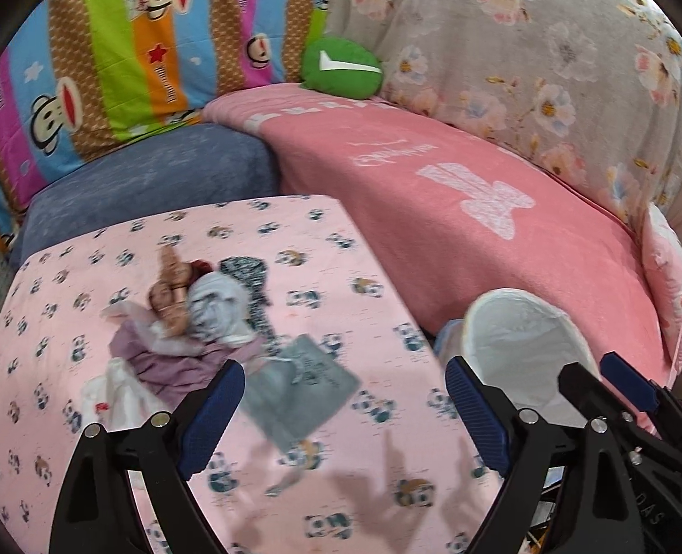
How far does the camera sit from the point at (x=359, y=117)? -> 70.9cm
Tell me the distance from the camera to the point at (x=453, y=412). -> 22.3cm
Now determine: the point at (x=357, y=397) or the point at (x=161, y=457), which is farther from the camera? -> the point at (x=357, y=397)
